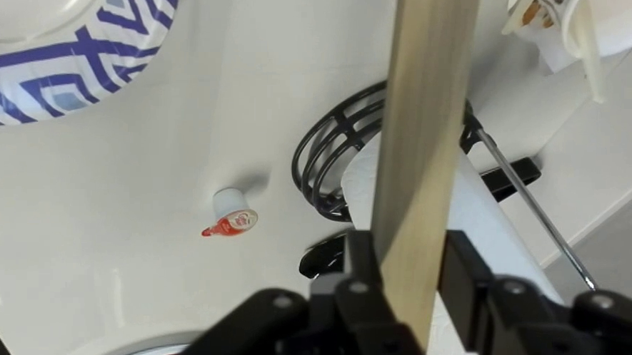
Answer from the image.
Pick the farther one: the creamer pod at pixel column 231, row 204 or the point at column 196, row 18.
the creamer pod at pixel column 231, row 204
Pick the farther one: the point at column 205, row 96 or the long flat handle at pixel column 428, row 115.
the point at column 205, row 96
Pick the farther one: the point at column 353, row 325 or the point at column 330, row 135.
the point at column 330, row 135
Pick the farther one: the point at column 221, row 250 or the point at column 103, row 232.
the point at column 221, row 250
